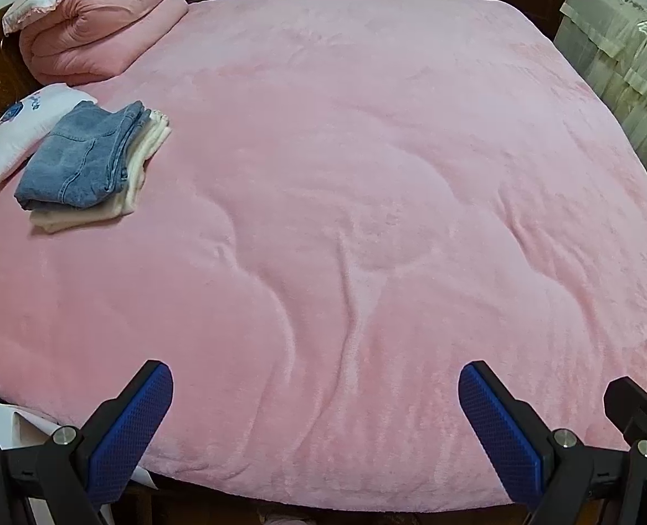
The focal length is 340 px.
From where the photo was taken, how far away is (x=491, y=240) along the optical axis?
0.485 metres

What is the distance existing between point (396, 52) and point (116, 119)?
74.3 centimetres

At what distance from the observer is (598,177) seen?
1.772 ft

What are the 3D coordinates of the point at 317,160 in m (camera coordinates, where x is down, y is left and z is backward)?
(-0.183, 0.011, -0.592)

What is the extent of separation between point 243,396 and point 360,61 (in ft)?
2.716

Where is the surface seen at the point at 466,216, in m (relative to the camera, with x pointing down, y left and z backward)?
(-0.074, -0.229, -0.512)

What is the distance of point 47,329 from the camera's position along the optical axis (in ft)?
1.497

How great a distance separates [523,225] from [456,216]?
4.78 inches

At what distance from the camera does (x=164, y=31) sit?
1.099 m

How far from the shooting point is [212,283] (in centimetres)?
48.3

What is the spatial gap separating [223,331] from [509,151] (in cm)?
61.4

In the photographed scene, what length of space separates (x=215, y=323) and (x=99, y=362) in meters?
0.207

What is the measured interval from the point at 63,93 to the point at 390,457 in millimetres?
1301

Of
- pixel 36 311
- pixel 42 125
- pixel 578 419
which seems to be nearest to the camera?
pixel 578 419

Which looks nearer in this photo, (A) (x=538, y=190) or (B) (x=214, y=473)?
(B) (x=214, y=473)

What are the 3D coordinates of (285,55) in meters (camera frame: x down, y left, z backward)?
(-0.596, 0.106, -0.848)

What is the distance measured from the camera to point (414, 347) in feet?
1.371

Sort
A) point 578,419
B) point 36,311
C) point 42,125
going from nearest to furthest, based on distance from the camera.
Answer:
point 578,419 → point 36,311 → point 42,125

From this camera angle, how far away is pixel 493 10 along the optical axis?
1.037m

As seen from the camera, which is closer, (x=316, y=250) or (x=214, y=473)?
(x=214, y=473)

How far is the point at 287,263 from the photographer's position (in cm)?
49.3

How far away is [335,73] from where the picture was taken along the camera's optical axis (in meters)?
0.762

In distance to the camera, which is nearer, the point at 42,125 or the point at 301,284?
the point at 301,284
